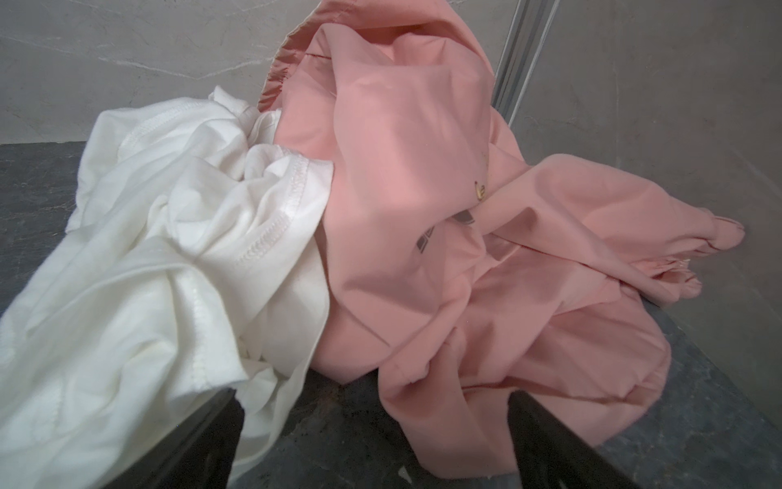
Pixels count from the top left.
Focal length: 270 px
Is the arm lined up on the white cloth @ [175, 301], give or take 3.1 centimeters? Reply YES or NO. NO.
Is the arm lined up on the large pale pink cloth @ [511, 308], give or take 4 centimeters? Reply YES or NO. NO.
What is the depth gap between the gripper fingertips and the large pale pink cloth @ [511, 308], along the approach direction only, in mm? 62 millimeters.
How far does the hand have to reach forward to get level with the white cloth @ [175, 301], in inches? 0.8 inches.
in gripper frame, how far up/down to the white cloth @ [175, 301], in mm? 25 millimeters up.
